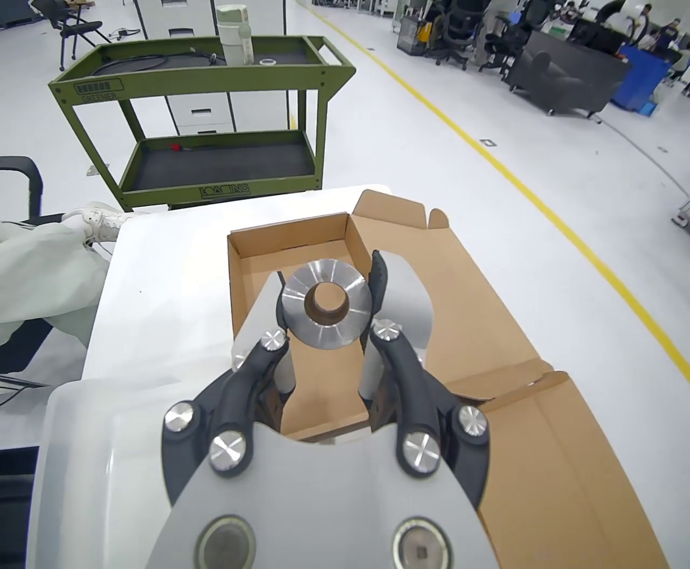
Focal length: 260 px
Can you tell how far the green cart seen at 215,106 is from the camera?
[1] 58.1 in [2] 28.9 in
1
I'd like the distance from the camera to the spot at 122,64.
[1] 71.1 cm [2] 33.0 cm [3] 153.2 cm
1
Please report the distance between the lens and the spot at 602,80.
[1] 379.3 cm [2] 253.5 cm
2
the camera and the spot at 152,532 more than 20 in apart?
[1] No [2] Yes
1
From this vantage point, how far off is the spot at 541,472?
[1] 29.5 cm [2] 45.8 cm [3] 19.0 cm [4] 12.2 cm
1
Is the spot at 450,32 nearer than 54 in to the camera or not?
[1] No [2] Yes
1
